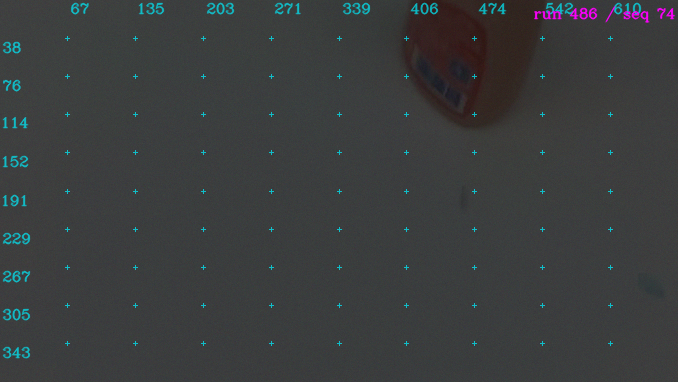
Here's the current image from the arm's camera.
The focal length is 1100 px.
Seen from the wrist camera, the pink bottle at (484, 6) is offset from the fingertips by 59 mm right.
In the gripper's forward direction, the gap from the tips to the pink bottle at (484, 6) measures 242 mm.
